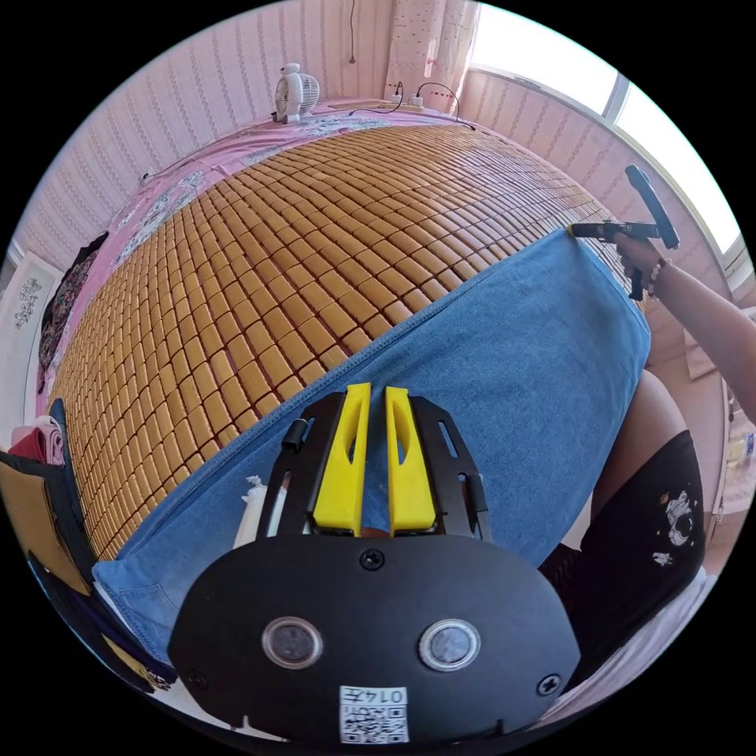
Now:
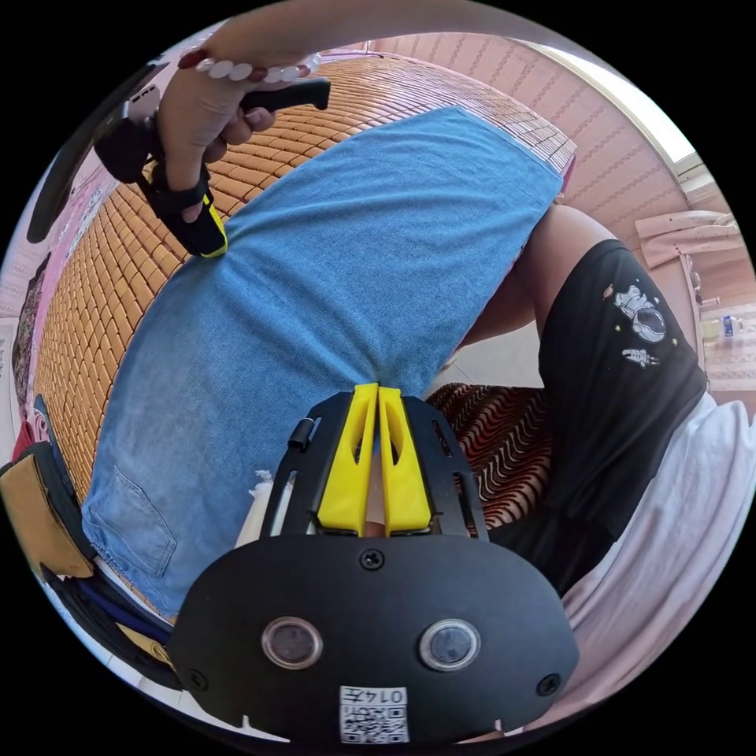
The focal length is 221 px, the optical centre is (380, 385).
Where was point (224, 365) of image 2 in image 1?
hidden
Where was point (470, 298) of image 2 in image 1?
[558, 525]
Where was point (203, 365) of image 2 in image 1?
hidden
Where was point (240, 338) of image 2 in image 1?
hidden
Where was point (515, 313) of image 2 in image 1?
hidden
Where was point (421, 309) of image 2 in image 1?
[517, 543]
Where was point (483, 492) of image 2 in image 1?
hidden
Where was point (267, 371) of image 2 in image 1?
hidden
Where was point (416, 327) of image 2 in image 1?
hidden
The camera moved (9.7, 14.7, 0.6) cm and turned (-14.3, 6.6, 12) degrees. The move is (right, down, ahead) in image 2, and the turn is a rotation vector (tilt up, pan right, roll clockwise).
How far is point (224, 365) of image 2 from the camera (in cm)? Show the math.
Match in image 1: hidden, so can't triangulate
Depth ≈ 17.8 cm
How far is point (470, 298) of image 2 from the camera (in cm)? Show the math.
Match in image 1: (558, 525)
Lens distortion: too large to triangulate
Depth ≈ 20.0 cm
